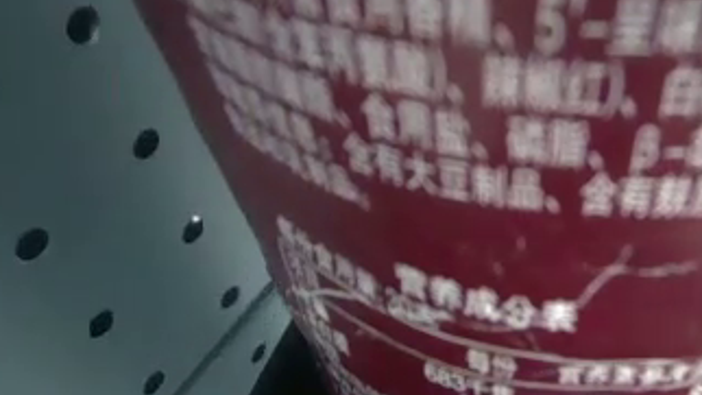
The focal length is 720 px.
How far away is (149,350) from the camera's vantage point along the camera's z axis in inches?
6.50

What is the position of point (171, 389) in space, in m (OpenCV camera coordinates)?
(-0.042, 0.045, 0.175)

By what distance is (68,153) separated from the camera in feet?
0.43

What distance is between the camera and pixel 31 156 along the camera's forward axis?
0.12 m

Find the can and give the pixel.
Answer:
(583, 188)

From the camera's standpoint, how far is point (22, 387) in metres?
0.14

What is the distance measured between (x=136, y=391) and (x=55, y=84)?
7.3cm

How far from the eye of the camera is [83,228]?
0.456ft

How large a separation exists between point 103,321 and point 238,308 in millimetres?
42

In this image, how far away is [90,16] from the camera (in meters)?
0.13

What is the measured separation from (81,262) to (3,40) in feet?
0.14

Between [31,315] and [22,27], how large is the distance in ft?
0.16

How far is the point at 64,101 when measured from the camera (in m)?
0.13

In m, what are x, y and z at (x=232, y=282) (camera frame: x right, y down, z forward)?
(-0.029, 0.021, 0.183)

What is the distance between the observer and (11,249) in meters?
0.13
